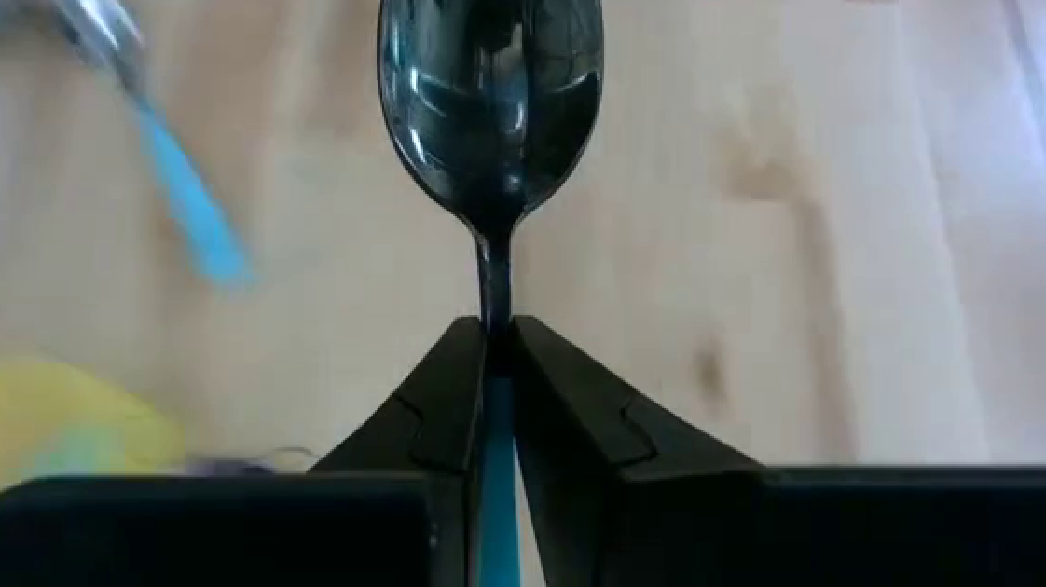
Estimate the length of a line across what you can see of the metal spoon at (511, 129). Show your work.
True span ≈ 3.5 cm
Endpoints: (390, 129), (591, 129)
Span in the image = 591 − 390 = 201 px
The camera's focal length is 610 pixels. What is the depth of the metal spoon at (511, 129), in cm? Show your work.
Depth = focal length × true span / span in the image = 610 × 3.5 / 201 = 10.6 cm
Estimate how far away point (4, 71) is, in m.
0.259
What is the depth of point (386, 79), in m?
0.101
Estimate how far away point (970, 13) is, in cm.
25.3
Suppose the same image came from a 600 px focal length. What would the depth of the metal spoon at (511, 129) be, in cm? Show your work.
Depth = focal length × true span / span in the image = 600 × 3.5 / 201 = 10.4 cm
